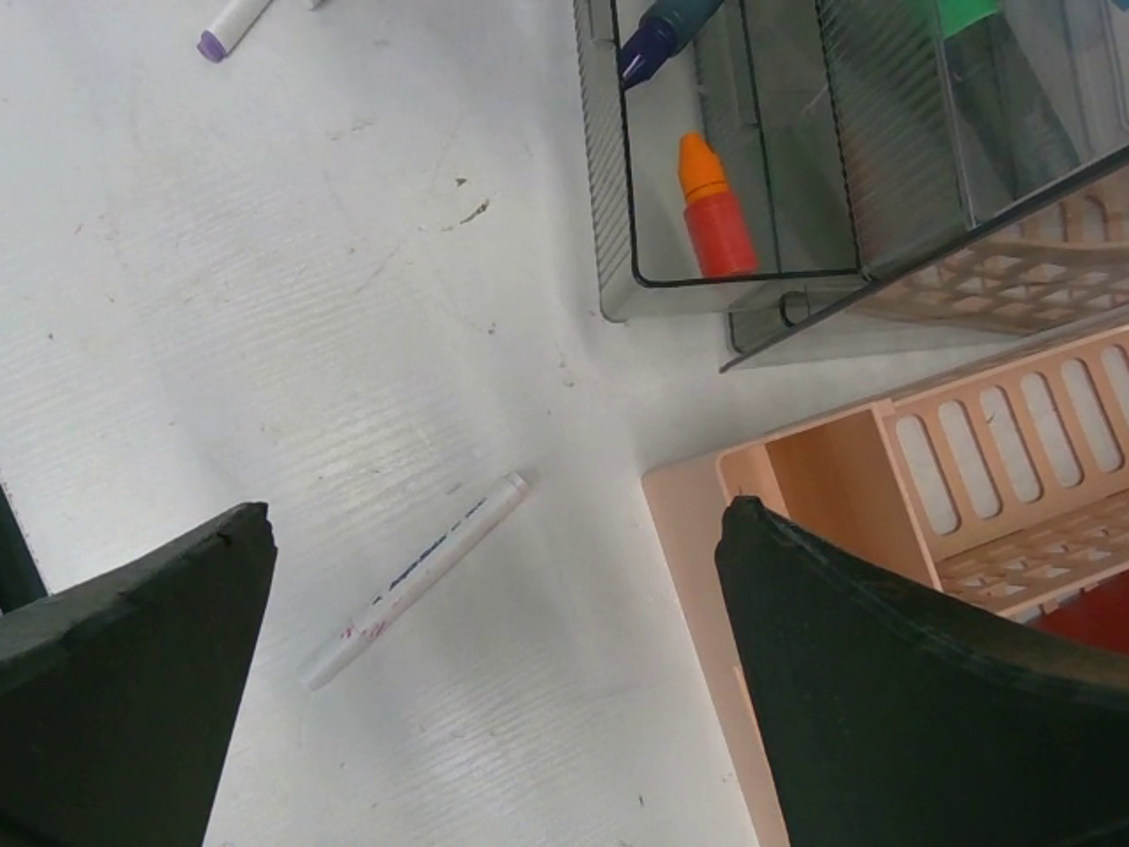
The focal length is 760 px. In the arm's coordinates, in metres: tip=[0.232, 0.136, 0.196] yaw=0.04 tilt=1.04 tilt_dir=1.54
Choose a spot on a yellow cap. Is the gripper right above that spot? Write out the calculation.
Yellow cap: pixel (701, 168)
Where the gripper would land: (454, 536)
Gap right in the picture ≈ 0.088 m
Gap up in the picture ≈ 0.136 m
Picture right, in the arm's axes = (cos(yaw), sin(yaw)) = (cos(0.04), sin(0.04)) = (0.999, 0.040)
Picture up, in the arm's axes = (-sin(yaw), cos(yaw)) = (-0.040, 0.999)
Move = gap right × picture right + gap up × picture up = 0.088 × (0.999, 0.040) + 0.136 × (-0.040, 0.999) = (0.082, 0.139) m
New position = tip + move = (0.232, 0.136) + (0.082, 0.139) = (0.314, 0.275) m
Distance to move = √(0.082² + 0.139²) = 0.161 m
Lined up (within 0.02 m)? 0.161 ≥ 0.02, so no
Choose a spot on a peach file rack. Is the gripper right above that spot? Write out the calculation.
Peach file rack: pixel (1048, 466)
Where the gripper would land: (454, 536)
Gap right in the picture ≈ 0.285 m
Gap up in the picture ≈ 0.032 m
Picture right, in the arm's axes = (cos(yaw), sin(yaw)) = (cos(0.04), sin(0.04)) = (0.999, 0.040)
Picture up, in the arm's axes = (-sin(yaw), cos(yaw)) = (-0.040, 0.999)
Move = gap right × picture right + gap up × picture up = 0.285 × (0.999, 0.040) + 0.032 × (-0.040, 0.999) = (0.283, 0.043) m
New position = tip + move = (0.232, 0.136) + (0.283, 0.043) = (0.515, 0.179) m
Distance to move = √(0.283² + 0.043²) = 0.286 m
Lined up (within 0.02 m)? 0.286 ≥ 0.02, so no
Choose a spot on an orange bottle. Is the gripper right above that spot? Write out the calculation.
Orange bottle: pixel (711, 216)
Where the gripper would land: (454, 536)
Gap right in the picture ≈ 0.092 m
Gap up in the picture ≈ 0.116 m
Picture right, in the arm's axes = (cos(yaw), sin(yaw)) = (cos(0.04), sin(0.04)) = (0.999, 0.040)
Picture up, in the arm's axes = (-sin(yaw), cos(yaw)) = (-0.040, 0.999)
Move = gap right × picture right + gap up × picture up = 0.092 × (0.999, 0.040) + 0.116 × (-0.040, 0.999) = (0.087, 0.120) m
New position = tip + move = (0.232, 0.136) + (0.087, 0.120) = (0.319, 0.256) m
Distance to move = √(0.087² + 0.120²) = 0.148 m
Lined up (within 0.02 m)? 0.148 ≥ 0.02, so no
